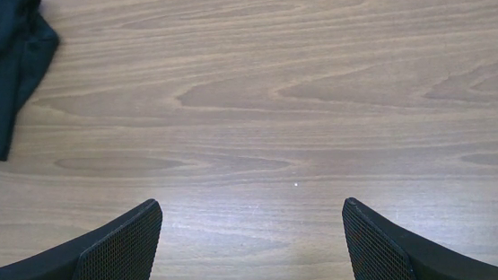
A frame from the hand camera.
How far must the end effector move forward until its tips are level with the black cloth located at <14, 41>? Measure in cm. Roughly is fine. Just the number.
31
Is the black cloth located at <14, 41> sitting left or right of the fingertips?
left
